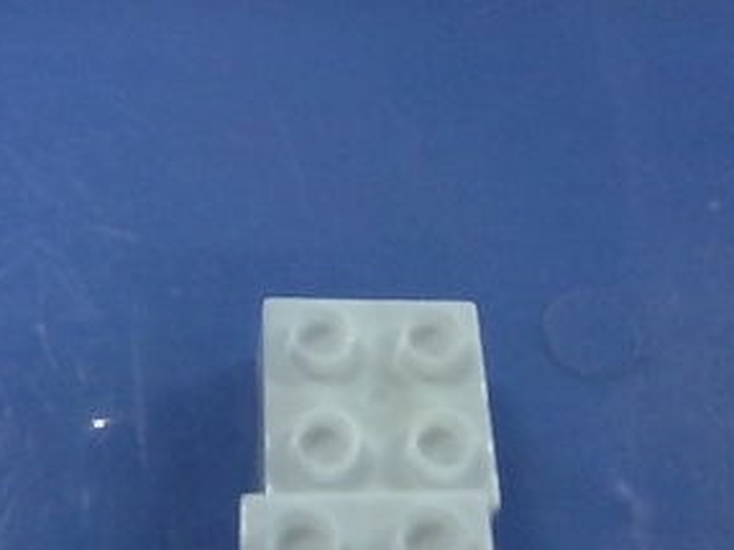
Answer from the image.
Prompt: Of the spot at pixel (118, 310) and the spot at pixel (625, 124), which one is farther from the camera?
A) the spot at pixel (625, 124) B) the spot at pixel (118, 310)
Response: A

